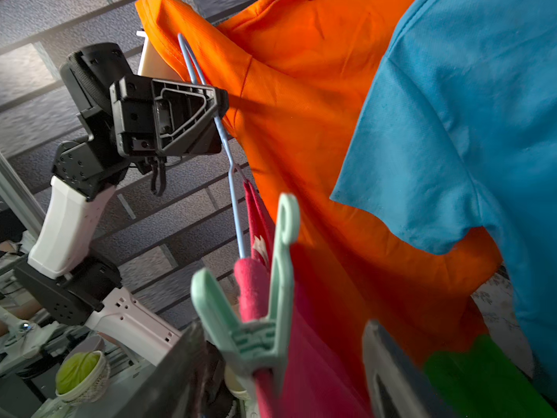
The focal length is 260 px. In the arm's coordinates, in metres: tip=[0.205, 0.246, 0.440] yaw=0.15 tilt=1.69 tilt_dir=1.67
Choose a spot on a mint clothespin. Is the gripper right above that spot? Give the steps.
Mint clothespin: at (272, 317)
Spot straight below the gripper: (283, 335)
Offset right in the image ~ -0.001 m
Offset up in the image ~ 0.000 m
Image right, in the arm's axes = (cos(yaw), sin(yaw)) = (cos(0.15), sin(0.15)) = (0.989, 0.149)
Image up, in the arm's axes = (-sin(yaw), cos(yaw)) = (-0.149, 0.989)
Move = offset right * image right + offset up * image up = -0.001 * (0.989, 0.149) + 0.000 * (-0.149, 0.989) = (-0.001, 0.000) m
New position = tip + move = (0.205, 0.246) + (-0.001, 0.000) = (0.204, 0.246) m
Distance to move = sqrt((-0.001)**2 + 0.000**2) = 0.001 m
Lined up (within 0.02 m)? 0.001 < 0.02, so yes
